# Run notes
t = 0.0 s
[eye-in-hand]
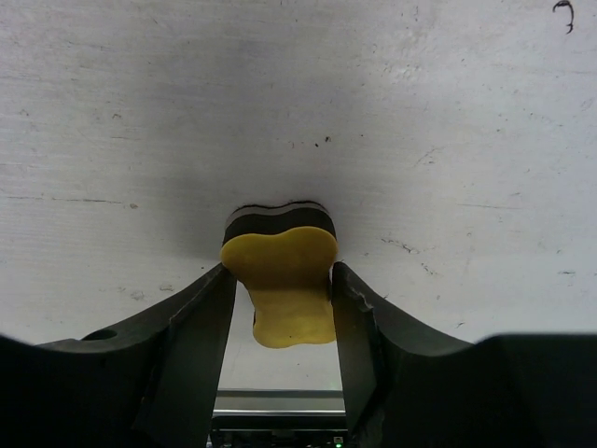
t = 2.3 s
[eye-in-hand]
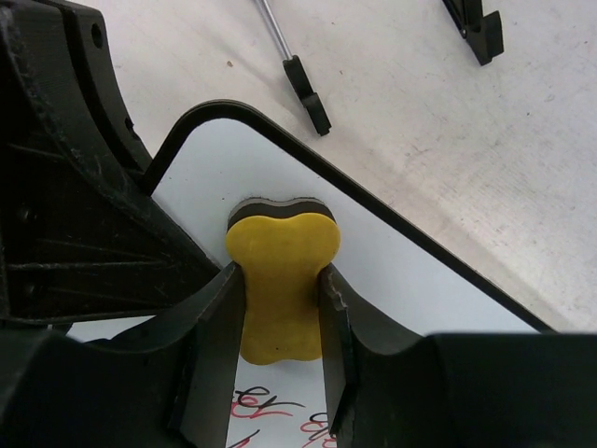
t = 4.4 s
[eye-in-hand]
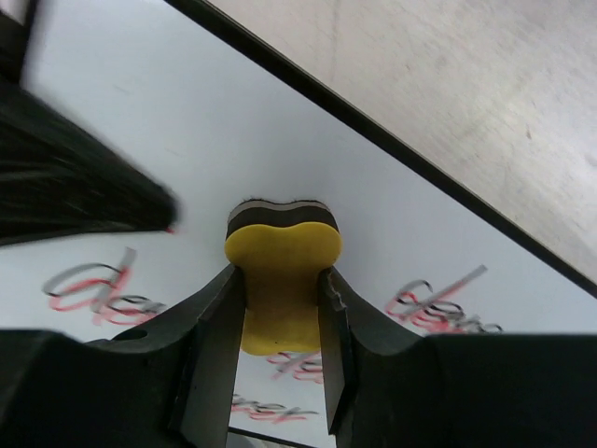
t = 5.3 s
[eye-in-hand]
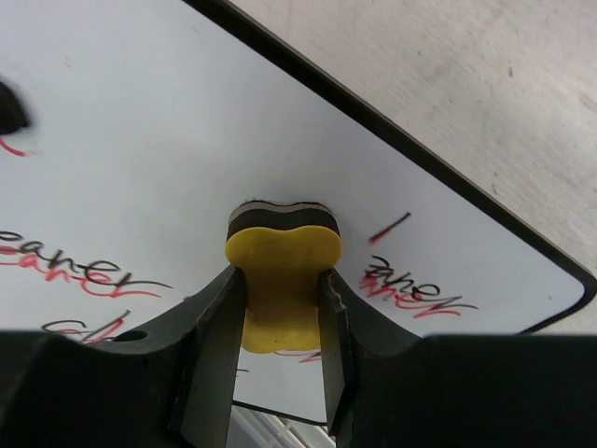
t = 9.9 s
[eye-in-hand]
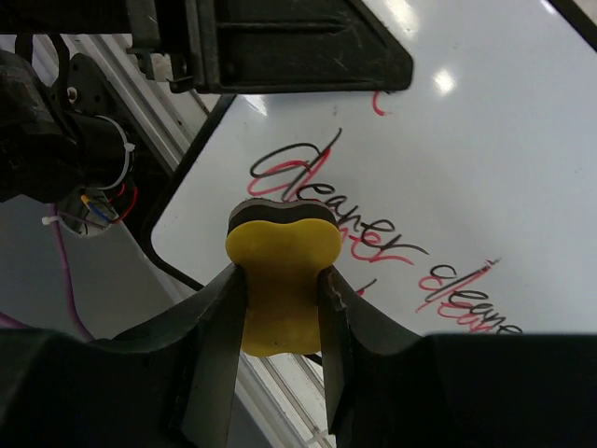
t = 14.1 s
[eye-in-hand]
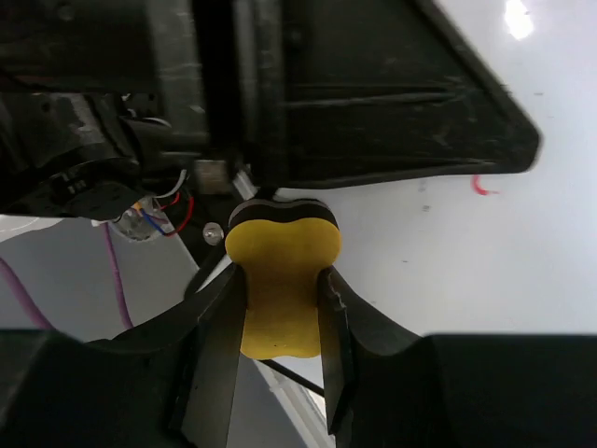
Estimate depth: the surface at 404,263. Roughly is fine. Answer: 258 mm
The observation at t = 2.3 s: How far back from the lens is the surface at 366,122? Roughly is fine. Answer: 316 mm
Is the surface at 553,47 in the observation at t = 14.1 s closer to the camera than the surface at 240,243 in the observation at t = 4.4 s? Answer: Nope
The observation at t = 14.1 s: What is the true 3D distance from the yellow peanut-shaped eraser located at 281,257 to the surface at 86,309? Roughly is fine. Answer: 369 mm
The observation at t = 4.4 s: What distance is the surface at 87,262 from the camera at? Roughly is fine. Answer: 143 mm
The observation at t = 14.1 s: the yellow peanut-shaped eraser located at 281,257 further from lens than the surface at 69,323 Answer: Nope
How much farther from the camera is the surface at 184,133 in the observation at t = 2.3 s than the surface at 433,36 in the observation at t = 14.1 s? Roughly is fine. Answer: 29 mm
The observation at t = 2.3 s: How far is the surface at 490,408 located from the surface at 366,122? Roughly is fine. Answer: 308 mm
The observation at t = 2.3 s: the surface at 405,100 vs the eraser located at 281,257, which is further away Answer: The surface at 405,100
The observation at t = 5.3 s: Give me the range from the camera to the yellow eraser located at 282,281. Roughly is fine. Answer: 134 mm
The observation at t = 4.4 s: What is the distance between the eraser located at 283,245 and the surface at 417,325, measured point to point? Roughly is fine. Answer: 103 mm
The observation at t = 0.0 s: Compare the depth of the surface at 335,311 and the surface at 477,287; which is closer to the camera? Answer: The surface at 335,311
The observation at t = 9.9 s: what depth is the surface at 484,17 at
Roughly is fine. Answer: 141 mm
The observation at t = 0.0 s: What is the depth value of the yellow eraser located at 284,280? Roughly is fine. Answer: 133 mm
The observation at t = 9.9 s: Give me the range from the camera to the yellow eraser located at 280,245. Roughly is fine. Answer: 125 mm
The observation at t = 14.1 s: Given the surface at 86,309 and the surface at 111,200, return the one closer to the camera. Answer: The surface at 111,200
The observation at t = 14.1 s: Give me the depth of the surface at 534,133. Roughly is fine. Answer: 105 mm
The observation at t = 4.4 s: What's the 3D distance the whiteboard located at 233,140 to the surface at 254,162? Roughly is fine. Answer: 10 mm
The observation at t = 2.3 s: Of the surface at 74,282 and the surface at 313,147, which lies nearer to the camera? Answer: The surface at 74,282
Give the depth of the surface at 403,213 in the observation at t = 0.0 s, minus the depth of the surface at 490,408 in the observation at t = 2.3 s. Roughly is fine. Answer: 107 mm
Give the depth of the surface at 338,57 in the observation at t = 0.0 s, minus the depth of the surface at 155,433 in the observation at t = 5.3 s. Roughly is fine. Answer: 38 mm
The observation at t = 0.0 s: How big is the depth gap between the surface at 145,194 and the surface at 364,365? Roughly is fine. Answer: 42 mm
